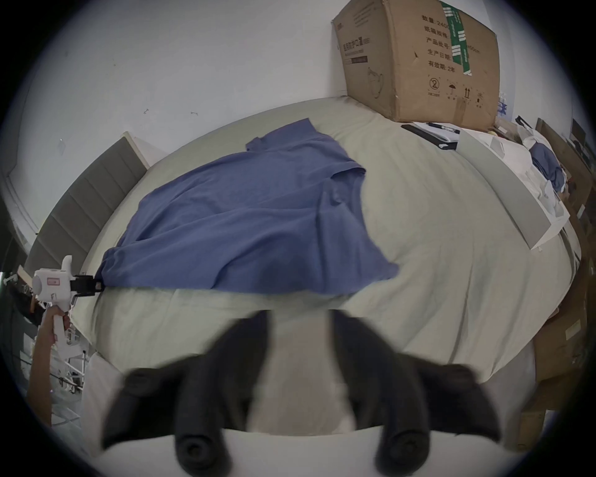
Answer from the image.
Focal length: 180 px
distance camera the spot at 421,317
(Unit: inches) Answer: 5.0 inches.
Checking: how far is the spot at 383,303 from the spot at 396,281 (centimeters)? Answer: 2.7 centimeters.
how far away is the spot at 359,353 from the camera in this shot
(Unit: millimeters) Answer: 70 millimeters.
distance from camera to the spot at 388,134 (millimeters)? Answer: 345 millimeters.
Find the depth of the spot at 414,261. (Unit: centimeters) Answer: 16.2 centimeters.
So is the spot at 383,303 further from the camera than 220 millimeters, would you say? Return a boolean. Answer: False
